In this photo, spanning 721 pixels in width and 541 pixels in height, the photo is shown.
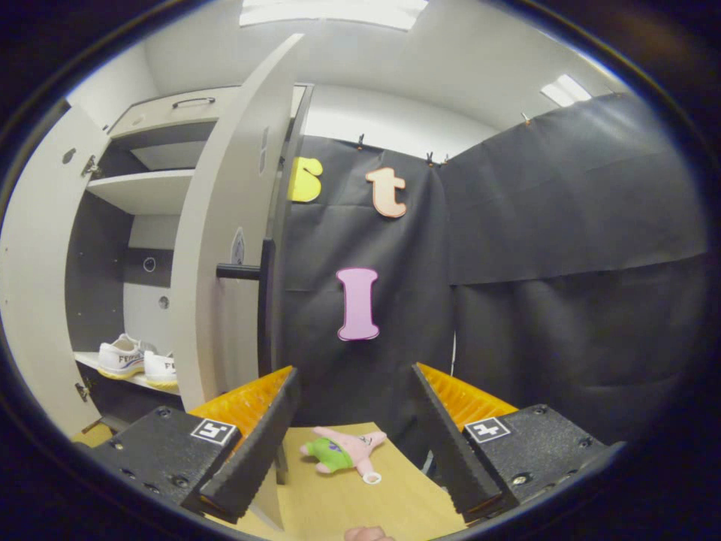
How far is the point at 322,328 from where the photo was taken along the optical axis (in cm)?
86.9

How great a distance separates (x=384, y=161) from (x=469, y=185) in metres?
0.43

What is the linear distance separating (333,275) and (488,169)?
2.700ft

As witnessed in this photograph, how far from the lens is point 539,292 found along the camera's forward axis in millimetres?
608

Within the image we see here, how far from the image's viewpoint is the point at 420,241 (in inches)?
40.50

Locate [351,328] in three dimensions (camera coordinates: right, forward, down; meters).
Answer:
(-0.034, 0.889, 0.251)

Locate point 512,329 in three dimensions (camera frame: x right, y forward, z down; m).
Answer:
(0.539, 0.700, 0.229)

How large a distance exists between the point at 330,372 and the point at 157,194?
0.87 m

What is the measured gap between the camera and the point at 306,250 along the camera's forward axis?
908 mm

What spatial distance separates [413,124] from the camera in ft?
4.94

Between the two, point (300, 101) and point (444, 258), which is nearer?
point (300, 101)

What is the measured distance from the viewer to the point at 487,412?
7.9cm

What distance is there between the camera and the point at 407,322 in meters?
0.95

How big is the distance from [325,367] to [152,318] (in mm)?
642

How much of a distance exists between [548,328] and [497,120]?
247.4 centimetres

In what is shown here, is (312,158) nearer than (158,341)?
No

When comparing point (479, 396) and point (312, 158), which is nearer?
point (479, 396)

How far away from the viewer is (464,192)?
0.95 m

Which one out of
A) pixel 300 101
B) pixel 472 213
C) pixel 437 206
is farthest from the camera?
pixel 437 206

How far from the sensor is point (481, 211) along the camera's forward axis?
0.86 meters

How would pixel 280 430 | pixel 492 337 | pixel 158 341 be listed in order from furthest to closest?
1. pixel 492 337
2. pixel 158 341
3. pixel 280 430

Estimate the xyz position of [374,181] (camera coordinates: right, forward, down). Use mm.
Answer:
(67, 1028, -460)

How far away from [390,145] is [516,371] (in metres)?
1.30
